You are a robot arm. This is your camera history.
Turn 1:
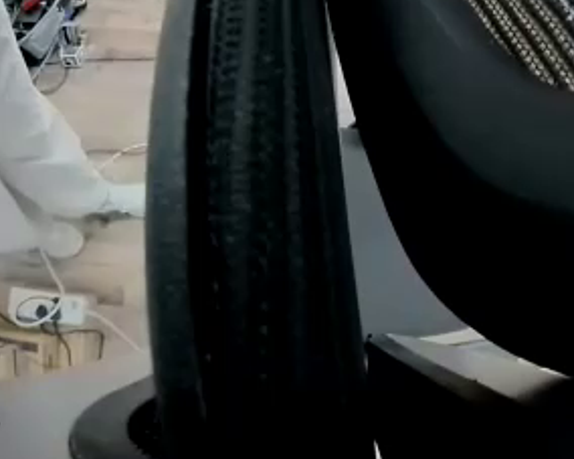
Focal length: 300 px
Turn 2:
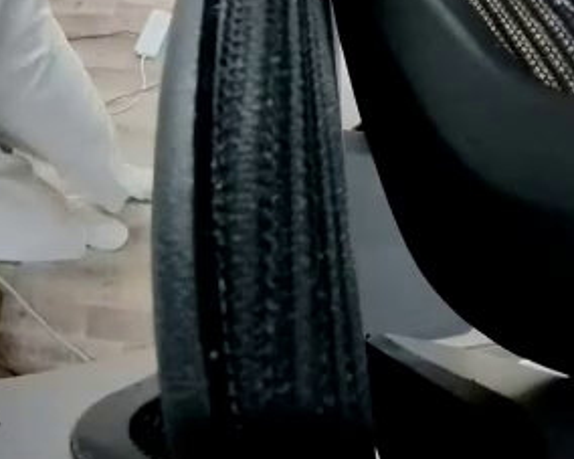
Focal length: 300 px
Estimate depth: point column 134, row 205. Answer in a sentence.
Looking through the camera, point column 134, row 205 is about 90.5 cm away.
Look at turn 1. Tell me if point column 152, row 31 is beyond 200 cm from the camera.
No.
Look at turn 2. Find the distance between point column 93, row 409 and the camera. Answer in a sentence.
In camera coordinates, point column 93, row 409 has a depth of 7.9 cm.
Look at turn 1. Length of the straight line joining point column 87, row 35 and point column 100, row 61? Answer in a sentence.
Measured point to point, point column 87, row 35 and point column 100, row 61 are 15.7 cm apart.
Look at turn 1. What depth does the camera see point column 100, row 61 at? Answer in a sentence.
The camera sees point column 100, row 61 at a depth of 92.6 cm.
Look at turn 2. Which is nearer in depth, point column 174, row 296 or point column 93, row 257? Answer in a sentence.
Measured from the camera, the closer of point column 174, row 296 and point column 93, row 257 is point column 174, row 296.
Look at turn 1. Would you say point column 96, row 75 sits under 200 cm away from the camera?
Yes.
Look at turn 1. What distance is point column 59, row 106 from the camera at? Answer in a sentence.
Relative to the camera, point column 59, row 106 sits at a depth of 86.7 cm.
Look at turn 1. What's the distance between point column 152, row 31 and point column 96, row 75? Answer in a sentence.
Going straight from point column 152, row 31 to point column 96, row 75 covers 28.9 cm.
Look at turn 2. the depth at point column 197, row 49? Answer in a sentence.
The depth of point column 197, row 49 is 7.3 cm.
